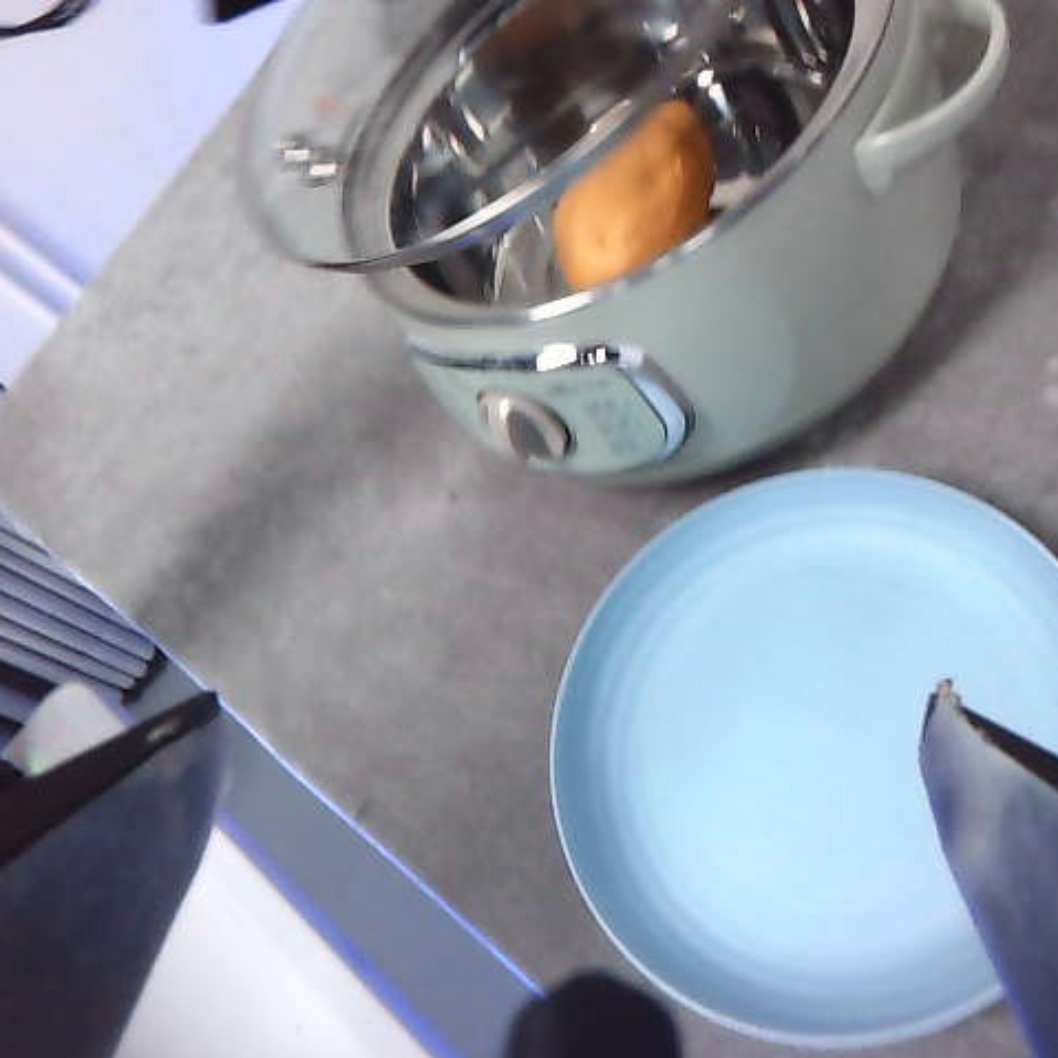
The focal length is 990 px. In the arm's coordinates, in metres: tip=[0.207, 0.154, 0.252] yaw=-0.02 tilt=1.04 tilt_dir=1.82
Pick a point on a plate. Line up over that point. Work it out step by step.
Plate: pixel (840, 749)
Where the gripper would land: (880, 1006)
Offset right in the image ≈ -0.001 m
Offset up in the image ≈ 0.085 m
Image right, in the arm's axes = (cos(yaw), sin(yaw)) = (cos(-0.02), sin(-0.02)) = (1.000, -0.020)
Image up, in the arm's axes = (-sin(yaw), cos(yaw)) = (0.020, 1.000)
Move = offset right · image right + offset up · image up = -0.001 · (1.000, -0.020) + 0.085 · (0.020, 1.000) = (0.001, 0.085) m
Goal = tip + move = (0.207, 0.154) + (0.001, 0.085) = (0.208, 0.239) m
Distance to move = √(0.001² + 0.085²) = 0.085 m
Lined up before moving (within 0.02 m)? 0.085 ≥ 0.02, so no
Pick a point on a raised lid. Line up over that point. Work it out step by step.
Raised lid: pixel (517, 133)
Where the gripper would land: (880, 1006)
Offset right in the image ≈ -0.083 m
Offset up in the image ≈ 0.340 m
Image right, in the arm's axes = (cos(yaw), sin(yaw)) = (cos(-0.02), sin(-0.02)) = (1.000, -0.020)
Image up, in the arm's axes = (-sin(yaw), cos(yaw)) = (0.020, 1.000)
Move = offset right · image right + offset up · image up = -0.083 · (1.000, -0.020) + 0.340 · (0.020, 1.000) = (-0.076, 0.342) m
Goal = tip + move = (0.207, 0.154) + (-0.076, 0.342) = (0.131, 0.496) m
Distance to move = √((-0.076)² + 0.342²) = 0.350 m
Lined up before moving (within 0.02 m)? 0.350 ≥ 0.02, so no
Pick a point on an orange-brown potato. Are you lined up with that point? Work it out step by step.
Orange-brown potato: pixel (630, 197)
Where the gripper would land: (880, 1006)
Offset right in the image ≈ -0.034 m
Offset up in the image ≈ 0.282 m
Image right, in the arm's axes = (cos(yaw), sin(yaw)) = (cos(-0.02), sin(-0.02)) = (1.000, -0.020)
Image up, in the arm's axes = (-sin(yaw), cos(yaw)) = (0.020, 1.000)
Move = offset right · image right + offset up · image up = -0.034 · (1.000, -0.020) + 0.282 · (0.020, 1.000) = (-0.028, 0.283) m
Goal = tip + move = (0.207, 0.154) + (-0.028, 0.283) = (0.179, 0.437) m
Distance to move = √((-0.028)² + 0.283²) = 0.284 m
Lined up (within 0.02 m)? 0.284 ≥ 0.02, so no
